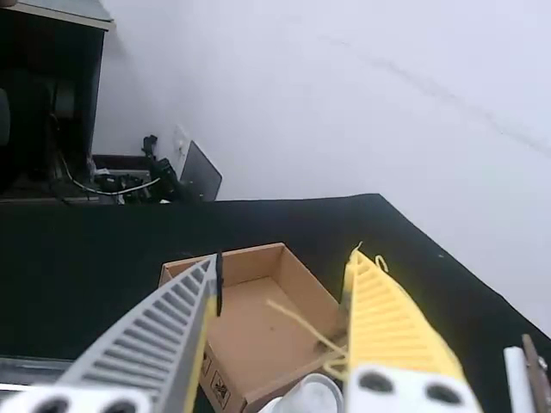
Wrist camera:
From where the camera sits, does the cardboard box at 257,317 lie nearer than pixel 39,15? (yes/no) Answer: yes
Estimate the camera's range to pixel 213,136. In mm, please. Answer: about 1410 millimetres
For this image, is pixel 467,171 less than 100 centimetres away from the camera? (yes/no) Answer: yes
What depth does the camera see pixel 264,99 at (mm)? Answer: about 1135 millimetres
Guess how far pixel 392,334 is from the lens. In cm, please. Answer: about 9.3 centimetres
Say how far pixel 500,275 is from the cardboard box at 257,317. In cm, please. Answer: about 44.4 centimetres
